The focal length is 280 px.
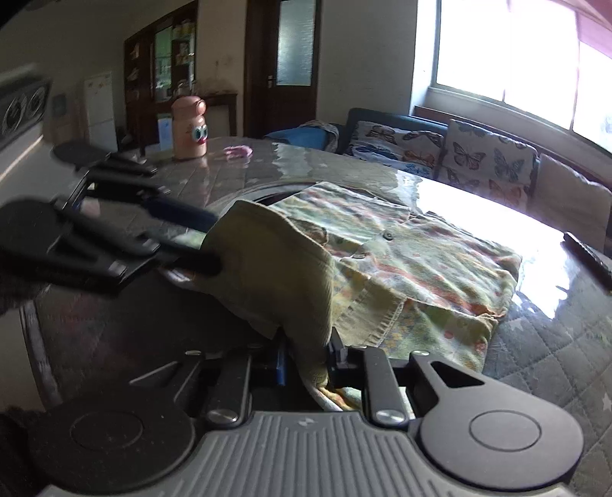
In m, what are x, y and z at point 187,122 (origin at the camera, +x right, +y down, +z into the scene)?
(-0.273, -0.327, 0.552)

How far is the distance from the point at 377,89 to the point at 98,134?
408.7 centimetres

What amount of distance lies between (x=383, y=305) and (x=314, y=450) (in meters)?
0.179

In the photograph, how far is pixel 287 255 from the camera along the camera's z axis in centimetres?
12.6

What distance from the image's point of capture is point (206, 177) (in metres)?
0.493

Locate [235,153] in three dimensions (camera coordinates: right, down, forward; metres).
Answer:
(-0.167, -0.263, 0.620)

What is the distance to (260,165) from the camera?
1.826 ft

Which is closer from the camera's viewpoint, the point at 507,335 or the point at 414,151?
the point at 507,335

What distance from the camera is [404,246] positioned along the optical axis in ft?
1.048

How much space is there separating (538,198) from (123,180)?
6.172 ft

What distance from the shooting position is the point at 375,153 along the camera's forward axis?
162.3cm

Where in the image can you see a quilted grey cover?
[554, 363]

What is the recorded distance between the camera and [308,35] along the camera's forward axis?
80.36 inches

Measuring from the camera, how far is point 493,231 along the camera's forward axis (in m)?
0.381

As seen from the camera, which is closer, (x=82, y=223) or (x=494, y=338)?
(x=82, y=223)

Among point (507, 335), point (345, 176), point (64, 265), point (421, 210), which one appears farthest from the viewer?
point (345, 176)

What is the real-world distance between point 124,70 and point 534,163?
562.6 cm

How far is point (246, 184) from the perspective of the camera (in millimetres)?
462
